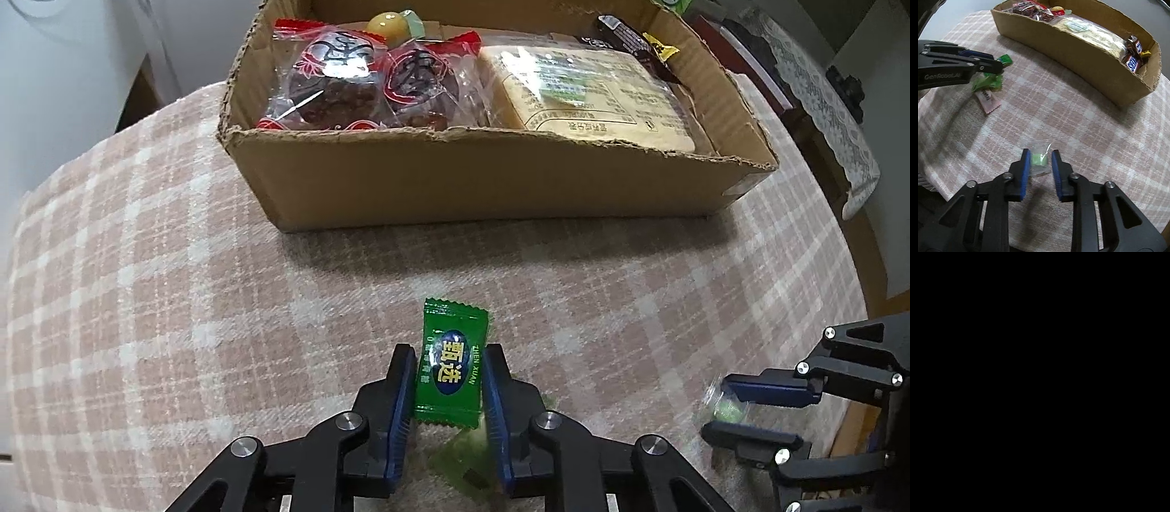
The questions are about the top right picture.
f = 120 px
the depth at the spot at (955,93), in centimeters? roughly 14.2 centimeters
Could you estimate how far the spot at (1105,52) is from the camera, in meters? roughly 0.079 meters
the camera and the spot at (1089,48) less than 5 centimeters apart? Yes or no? no
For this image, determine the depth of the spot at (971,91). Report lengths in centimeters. roughly 14.2 centimeters
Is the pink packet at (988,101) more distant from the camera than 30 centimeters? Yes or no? no
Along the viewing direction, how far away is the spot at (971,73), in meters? roughly 0.078 meters
